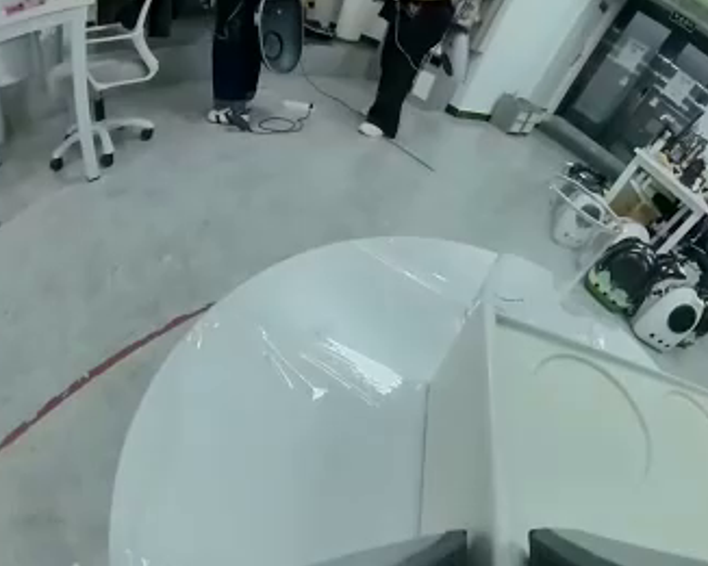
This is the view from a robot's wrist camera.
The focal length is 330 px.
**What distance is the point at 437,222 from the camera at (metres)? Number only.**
1.7

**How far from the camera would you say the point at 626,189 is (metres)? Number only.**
1.7

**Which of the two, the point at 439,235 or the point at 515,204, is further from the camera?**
point at 515,204

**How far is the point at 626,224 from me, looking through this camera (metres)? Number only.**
1.6

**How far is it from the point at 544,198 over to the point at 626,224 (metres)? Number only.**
0.9

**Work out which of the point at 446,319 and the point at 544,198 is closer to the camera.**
point at 446,319

